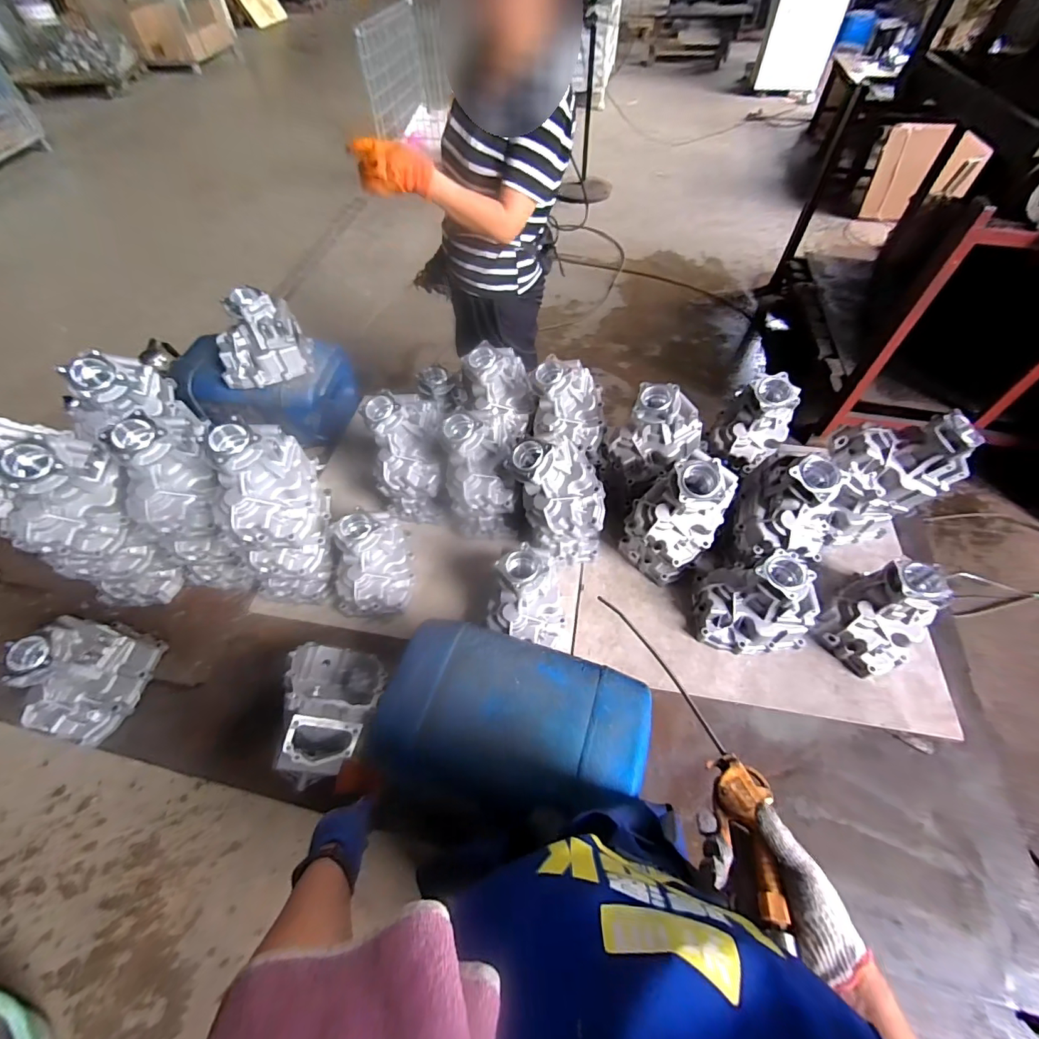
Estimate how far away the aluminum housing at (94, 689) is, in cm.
98.0
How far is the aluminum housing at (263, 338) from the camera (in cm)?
124.7
